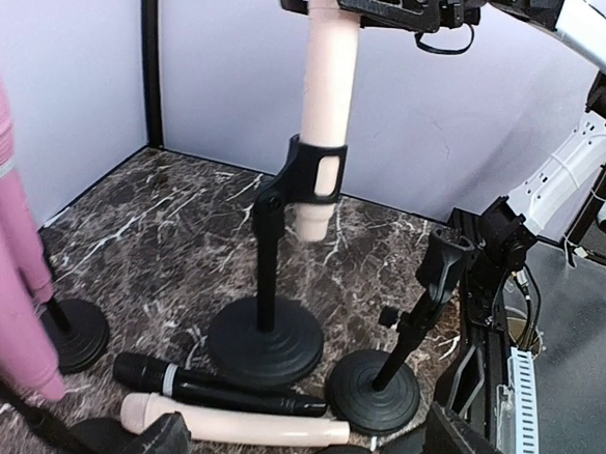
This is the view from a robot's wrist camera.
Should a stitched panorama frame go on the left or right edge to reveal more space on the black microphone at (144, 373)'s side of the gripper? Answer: left
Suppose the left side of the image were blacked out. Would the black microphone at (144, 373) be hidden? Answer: yes
